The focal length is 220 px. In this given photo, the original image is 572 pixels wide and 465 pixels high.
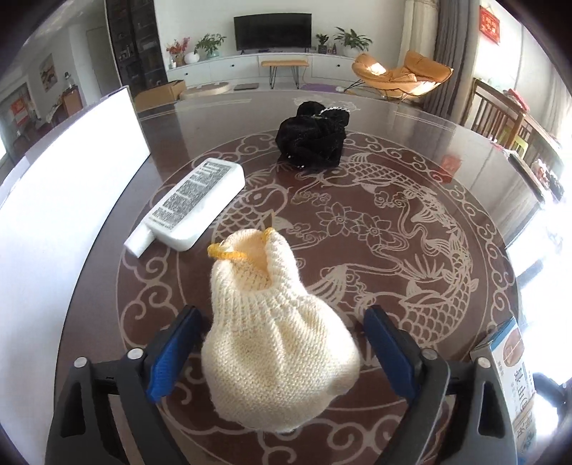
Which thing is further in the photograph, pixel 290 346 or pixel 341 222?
pixel 341 222

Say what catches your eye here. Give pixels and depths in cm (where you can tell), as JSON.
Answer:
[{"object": "tall white board", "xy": [60, 186]}, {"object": "cream knitted pouch", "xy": [275, 343], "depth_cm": 7.0}, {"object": "white flat bottle", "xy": [194, 204], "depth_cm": 14.5}, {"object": "dark patterned table", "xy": [411, 228], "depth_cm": 15.0}]

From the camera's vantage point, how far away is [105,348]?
0.101 meters

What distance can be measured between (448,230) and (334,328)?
0.501 feet

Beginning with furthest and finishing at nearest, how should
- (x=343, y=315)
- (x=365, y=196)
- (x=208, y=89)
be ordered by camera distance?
(x=208, y=89) → (x=365, y=196) → (x=343, y=315)

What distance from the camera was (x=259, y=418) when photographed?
6.0 centimetres

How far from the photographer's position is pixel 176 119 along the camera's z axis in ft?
0.966

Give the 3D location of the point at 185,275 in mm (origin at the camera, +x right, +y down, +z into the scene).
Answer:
(-61, 17, 133)

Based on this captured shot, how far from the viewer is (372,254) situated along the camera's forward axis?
138mm

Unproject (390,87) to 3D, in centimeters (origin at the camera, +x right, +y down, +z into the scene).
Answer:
(83.3, -121.2, 116.9)

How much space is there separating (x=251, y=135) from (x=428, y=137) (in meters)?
0.269

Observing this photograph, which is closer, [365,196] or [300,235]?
[300,235]

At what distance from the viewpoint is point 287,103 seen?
30.1 cm

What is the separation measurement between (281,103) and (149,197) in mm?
257

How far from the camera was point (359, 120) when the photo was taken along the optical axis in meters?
0.265

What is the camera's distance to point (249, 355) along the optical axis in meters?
0.069

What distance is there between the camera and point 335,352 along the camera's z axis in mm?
68

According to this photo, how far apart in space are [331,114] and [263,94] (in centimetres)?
22.6
